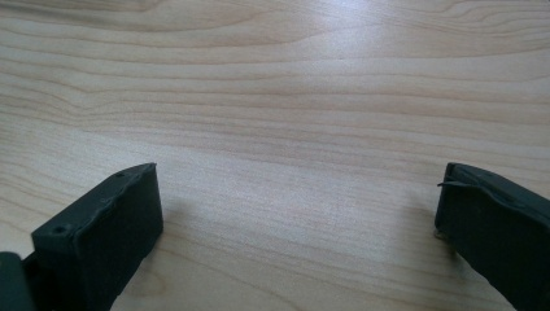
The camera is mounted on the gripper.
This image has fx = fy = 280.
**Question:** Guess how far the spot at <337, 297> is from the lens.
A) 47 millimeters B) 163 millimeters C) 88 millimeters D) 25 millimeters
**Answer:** C) 88 millimeters

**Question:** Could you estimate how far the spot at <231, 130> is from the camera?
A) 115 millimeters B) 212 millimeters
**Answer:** A) 115 millimeters

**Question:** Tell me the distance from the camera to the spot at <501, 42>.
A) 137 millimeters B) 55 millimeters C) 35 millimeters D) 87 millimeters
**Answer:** A) 137 millimeters

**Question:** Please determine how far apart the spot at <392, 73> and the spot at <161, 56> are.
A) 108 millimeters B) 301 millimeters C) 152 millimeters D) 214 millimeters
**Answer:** A) 108 millimeters

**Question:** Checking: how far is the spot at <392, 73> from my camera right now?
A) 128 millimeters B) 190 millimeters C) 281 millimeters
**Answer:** A) 128 millimeters

